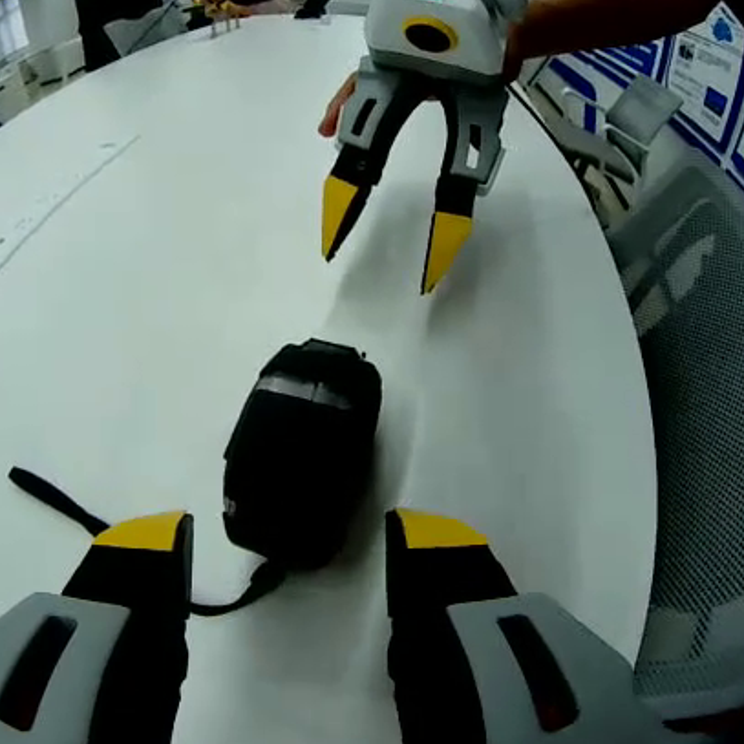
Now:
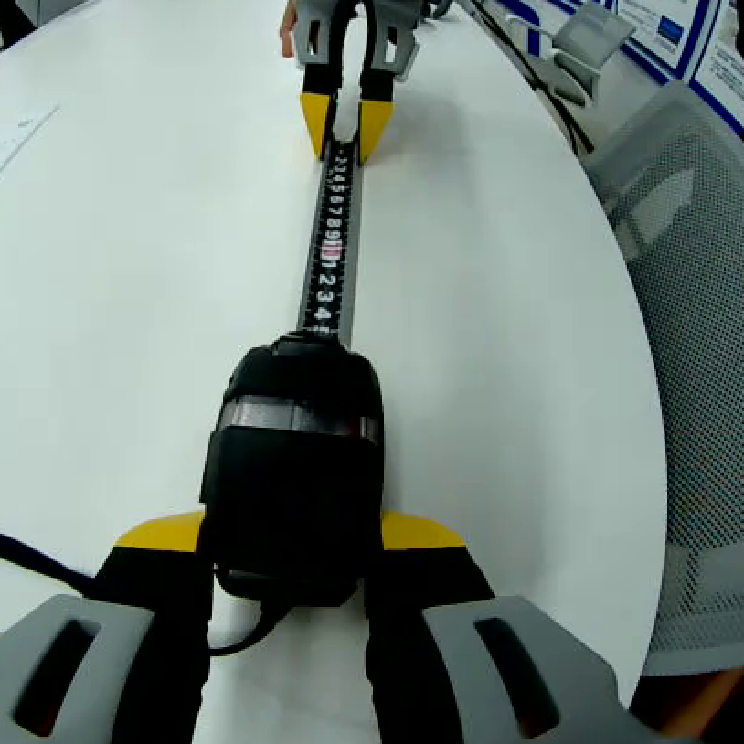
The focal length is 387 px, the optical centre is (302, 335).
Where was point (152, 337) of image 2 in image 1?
[207, 336]
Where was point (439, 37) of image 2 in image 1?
hidden
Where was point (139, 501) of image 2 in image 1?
[171, 465]
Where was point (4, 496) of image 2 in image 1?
[46, 446]
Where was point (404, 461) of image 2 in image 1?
[404, 463]
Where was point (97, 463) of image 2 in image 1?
[141, 429]
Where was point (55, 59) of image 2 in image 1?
[138, 90]
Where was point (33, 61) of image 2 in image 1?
[117, 88]
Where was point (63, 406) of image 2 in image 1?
[119, 380]
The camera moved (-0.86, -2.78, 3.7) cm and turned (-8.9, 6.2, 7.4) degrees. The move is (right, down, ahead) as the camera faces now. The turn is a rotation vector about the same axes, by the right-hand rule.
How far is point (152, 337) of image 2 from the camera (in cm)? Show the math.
Match in image 1: (207, 336)
Lens distortion: too large to triangulate
Estimated depth ≈ 19.9 cm
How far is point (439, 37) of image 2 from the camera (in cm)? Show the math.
Match in image 1: hidden, so can't triangulate
Estimated depth ≈ 44.0 cm
